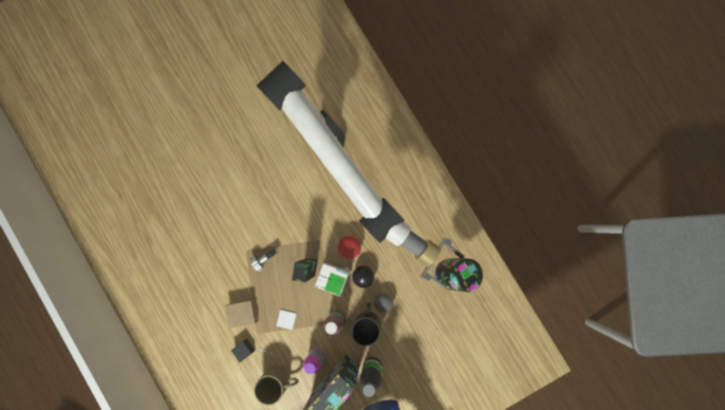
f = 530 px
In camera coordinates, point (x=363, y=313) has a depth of 157cm.
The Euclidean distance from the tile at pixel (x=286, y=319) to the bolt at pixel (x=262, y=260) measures 20cm.
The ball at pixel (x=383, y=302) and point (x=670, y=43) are 167cm apart.
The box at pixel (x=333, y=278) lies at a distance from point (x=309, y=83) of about 60cm.
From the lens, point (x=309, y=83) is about 163cm away.
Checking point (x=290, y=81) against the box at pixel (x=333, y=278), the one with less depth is point (x=290, y=81).
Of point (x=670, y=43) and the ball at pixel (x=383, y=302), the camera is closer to the ball at pixel (x=383, y=302).
